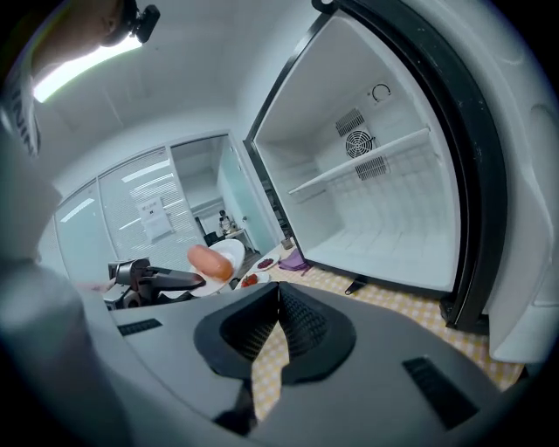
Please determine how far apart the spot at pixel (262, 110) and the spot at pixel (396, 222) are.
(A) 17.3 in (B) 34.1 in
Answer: A
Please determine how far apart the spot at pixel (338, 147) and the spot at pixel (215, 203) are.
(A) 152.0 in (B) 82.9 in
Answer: A
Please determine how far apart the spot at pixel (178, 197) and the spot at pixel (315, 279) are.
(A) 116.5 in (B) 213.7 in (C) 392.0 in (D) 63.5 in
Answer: D
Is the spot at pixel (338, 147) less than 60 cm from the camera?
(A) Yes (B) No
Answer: A
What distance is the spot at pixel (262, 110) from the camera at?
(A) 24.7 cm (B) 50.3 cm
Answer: A
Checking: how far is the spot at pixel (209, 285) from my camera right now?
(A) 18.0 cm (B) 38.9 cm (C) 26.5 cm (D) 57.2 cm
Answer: A
